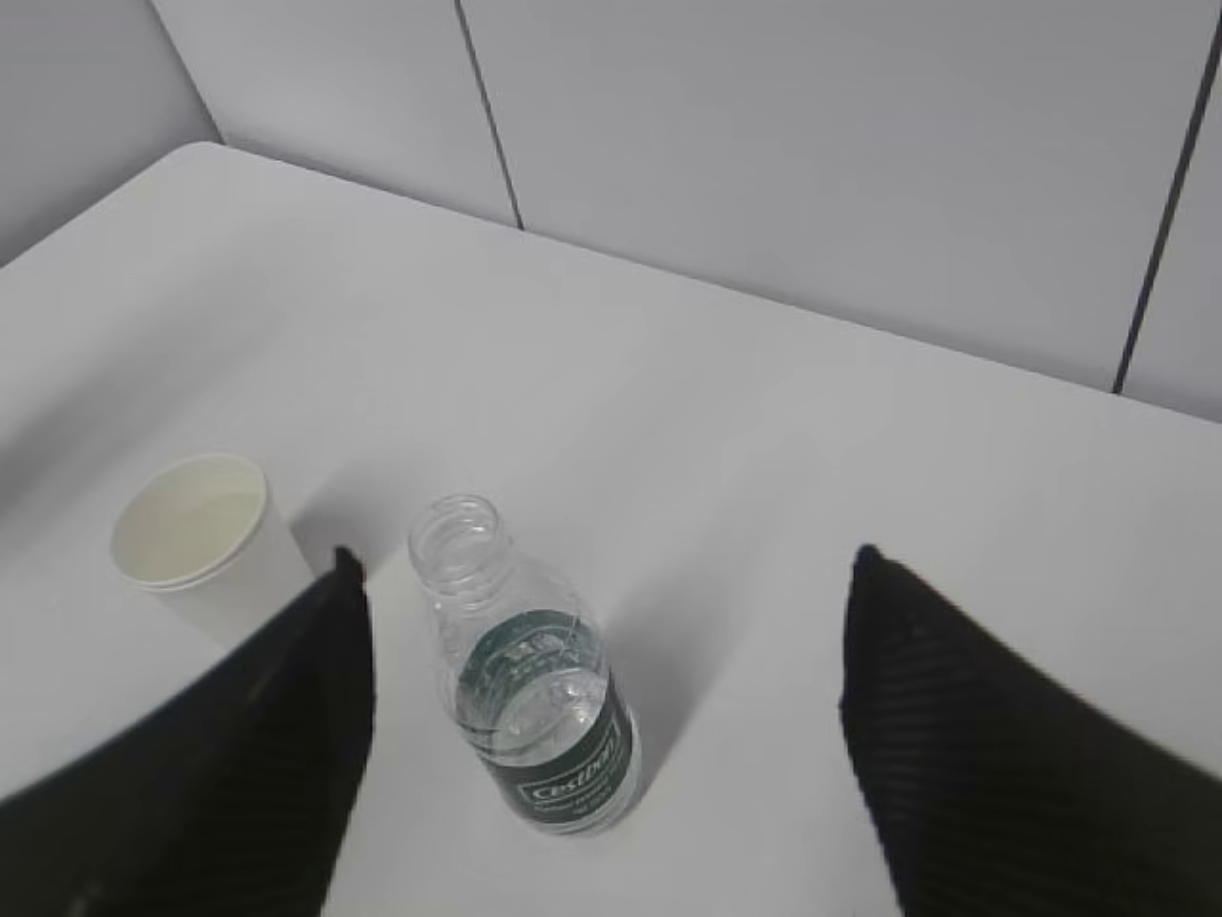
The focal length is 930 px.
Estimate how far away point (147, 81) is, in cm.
84.9
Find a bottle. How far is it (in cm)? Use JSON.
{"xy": [531, 698], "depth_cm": 30.9}
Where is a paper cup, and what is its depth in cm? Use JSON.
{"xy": [201, 539], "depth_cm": 44.2}
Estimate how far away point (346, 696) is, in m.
0.109
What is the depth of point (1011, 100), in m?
0.414
